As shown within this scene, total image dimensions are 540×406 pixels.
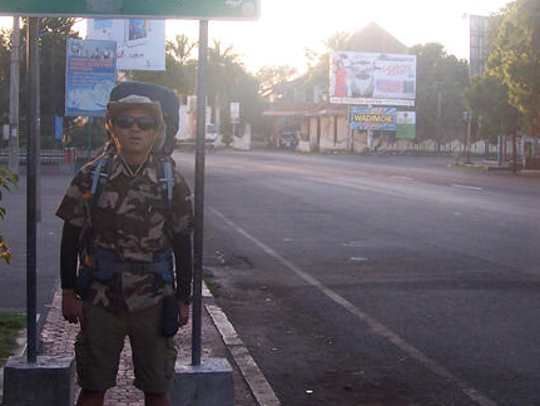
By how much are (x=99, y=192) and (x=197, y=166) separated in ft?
2.99

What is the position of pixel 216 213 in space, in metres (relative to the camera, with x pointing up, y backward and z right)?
(-0.21, -19.43, -1.09)

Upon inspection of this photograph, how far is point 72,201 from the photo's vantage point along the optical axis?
4.03 meters

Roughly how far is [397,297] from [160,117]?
574 centimetres

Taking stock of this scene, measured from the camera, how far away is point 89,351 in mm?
4106

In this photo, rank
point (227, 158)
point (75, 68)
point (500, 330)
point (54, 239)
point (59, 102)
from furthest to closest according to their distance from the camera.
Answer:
1. point (227, 158)
2. point (59, 102)
3. point (75, 68)
4. point (54, 239)
5. point (500, 330)

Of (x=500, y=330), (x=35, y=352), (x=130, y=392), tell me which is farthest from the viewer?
(x=500, y=330)

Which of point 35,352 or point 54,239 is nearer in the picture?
point 35,352

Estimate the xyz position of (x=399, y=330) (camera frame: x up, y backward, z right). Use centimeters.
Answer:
(-106, -791, 107)

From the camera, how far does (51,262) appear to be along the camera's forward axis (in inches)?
466

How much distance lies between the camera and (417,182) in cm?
3066

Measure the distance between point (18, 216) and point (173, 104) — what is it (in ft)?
46.1

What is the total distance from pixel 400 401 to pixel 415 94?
72.9 meters

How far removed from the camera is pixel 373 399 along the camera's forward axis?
593cm

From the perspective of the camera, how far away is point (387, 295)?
31.6 ft

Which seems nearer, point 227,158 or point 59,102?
point 59,102

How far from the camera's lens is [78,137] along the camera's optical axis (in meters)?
46.1

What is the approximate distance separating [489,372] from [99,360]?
331cm

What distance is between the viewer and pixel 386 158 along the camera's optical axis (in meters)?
65.6

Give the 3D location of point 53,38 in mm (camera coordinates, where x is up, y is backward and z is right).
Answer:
(5832, -33847, -7651)

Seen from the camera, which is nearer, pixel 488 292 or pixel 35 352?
pixel 35 352

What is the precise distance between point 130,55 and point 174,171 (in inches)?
1264

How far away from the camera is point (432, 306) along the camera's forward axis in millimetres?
8944
